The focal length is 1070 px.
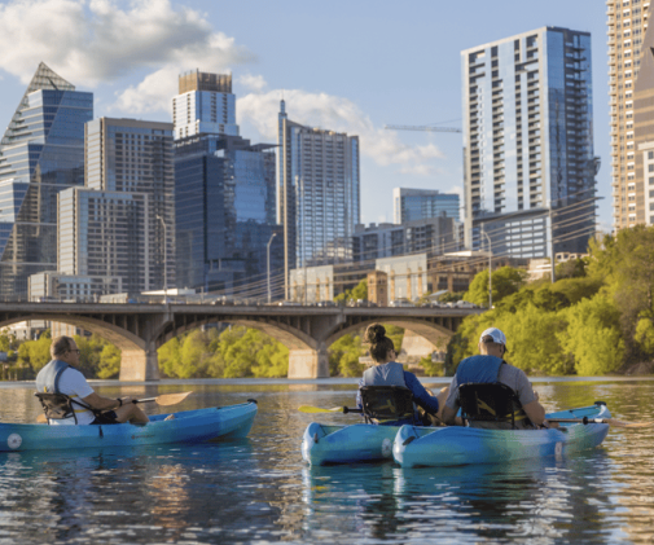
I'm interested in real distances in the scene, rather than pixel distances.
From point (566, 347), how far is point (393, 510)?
229ft

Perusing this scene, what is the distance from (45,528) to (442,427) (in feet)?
20.4

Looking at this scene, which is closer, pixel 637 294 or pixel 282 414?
pixel 282 414

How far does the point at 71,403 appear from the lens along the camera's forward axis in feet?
61.0

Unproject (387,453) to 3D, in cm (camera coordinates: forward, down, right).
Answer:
(1633, 275, 92)

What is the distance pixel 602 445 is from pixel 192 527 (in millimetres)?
11477

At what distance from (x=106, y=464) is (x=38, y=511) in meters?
5.41

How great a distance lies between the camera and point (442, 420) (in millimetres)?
15709

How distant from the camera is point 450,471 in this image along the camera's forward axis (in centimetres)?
1506

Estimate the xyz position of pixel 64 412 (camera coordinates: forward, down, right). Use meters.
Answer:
(18.62, 2.43, -4.56)

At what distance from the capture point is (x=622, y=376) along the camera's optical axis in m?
74.8

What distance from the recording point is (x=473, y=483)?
13852 mm

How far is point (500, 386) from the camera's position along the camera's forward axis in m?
14.8

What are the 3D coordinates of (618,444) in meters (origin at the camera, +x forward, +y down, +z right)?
(20.36, 3.25, 5.50)

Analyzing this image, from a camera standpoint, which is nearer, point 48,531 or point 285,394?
point 48,531

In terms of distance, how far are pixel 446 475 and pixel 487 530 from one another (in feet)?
14.4

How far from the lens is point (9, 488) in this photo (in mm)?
14229

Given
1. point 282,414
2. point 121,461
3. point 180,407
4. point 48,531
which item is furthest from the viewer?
point 180,407

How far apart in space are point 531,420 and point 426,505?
4184 mm

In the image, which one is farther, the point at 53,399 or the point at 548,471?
the point at 53,399

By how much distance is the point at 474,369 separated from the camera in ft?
48.0

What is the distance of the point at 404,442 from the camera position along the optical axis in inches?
584

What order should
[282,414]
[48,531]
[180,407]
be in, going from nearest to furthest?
[48,531] < [282,414] < [180,407]
